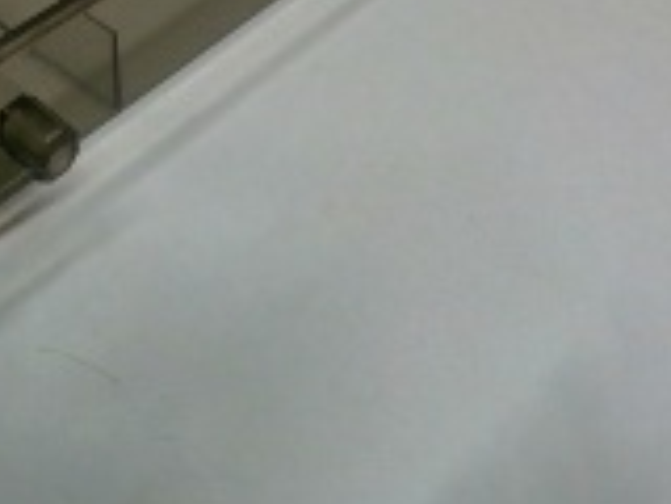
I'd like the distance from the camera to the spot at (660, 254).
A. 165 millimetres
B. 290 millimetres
A.
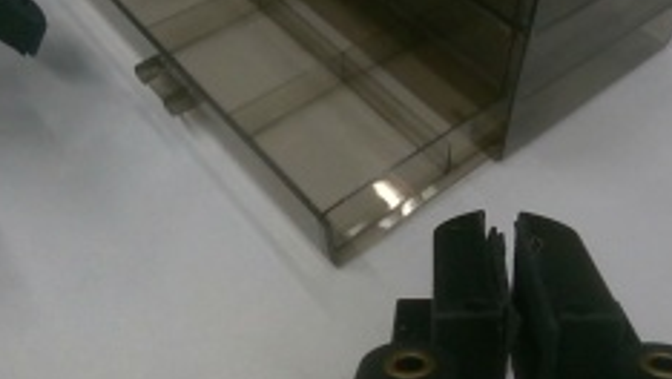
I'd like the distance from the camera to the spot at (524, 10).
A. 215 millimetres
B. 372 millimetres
A.
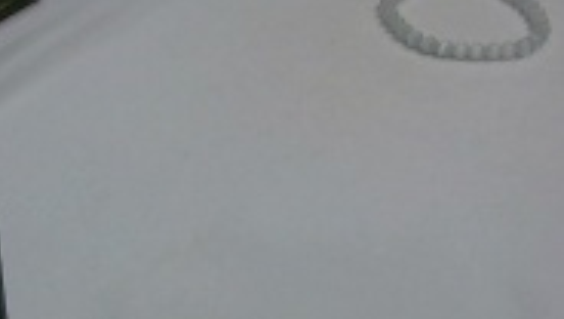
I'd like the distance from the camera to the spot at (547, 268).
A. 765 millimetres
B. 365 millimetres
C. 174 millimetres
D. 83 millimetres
C.
